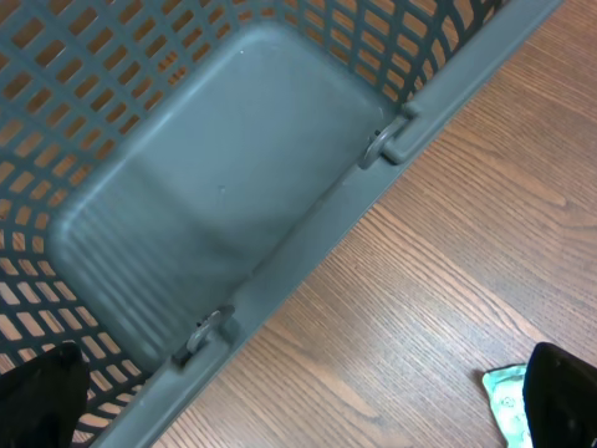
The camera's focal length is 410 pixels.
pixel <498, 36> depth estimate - 145 mm
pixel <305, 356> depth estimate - 405 mm
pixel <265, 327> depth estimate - 414 mm
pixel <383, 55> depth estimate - 376 mm
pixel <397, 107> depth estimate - 421 mm
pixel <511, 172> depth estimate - 423 mm
